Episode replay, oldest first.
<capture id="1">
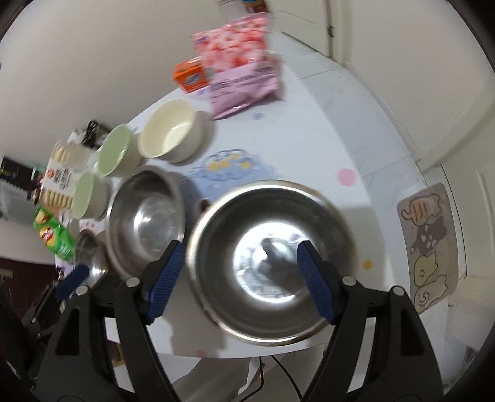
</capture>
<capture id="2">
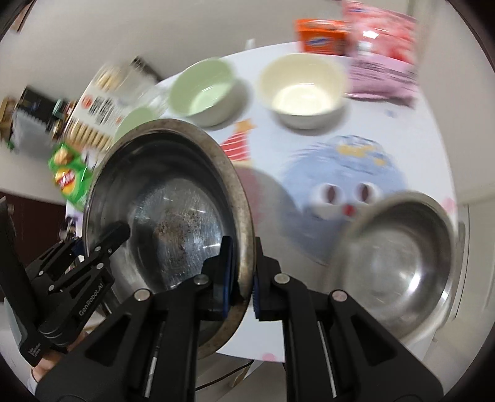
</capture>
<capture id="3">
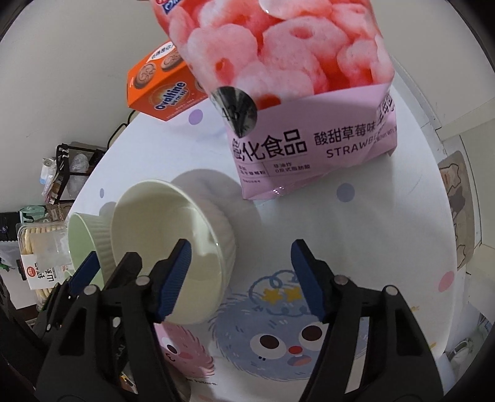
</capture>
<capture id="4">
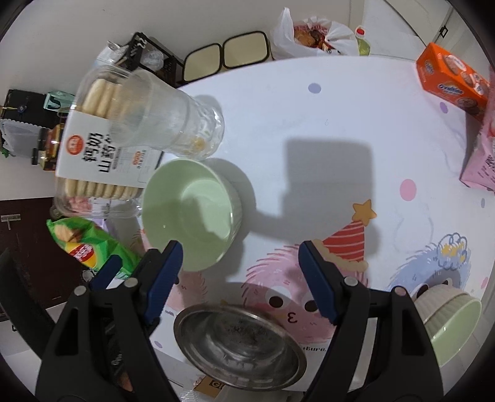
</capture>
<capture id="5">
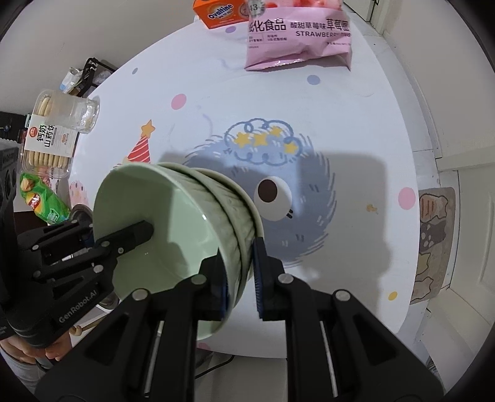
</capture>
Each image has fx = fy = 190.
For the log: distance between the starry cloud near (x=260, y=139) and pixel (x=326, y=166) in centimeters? 7.5
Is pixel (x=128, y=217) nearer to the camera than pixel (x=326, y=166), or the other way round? pixel (x=128, y=217)
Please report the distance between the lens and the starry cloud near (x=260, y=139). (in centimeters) 19.4
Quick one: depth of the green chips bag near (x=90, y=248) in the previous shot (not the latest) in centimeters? 22.0
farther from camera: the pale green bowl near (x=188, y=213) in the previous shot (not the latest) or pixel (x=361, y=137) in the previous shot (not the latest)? pale green bowl near (x=188, y=213) in the previous shot (not the latest)
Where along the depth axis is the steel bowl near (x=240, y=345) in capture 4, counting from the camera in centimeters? 22.8
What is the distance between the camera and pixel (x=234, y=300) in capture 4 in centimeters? 23.2
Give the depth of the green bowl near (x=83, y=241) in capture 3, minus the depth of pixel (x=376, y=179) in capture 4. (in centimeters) 4.3
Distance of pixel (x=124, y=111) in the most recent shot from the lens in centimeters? 26.4
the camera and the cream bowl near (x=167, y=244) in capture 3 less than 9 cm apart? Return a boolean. False
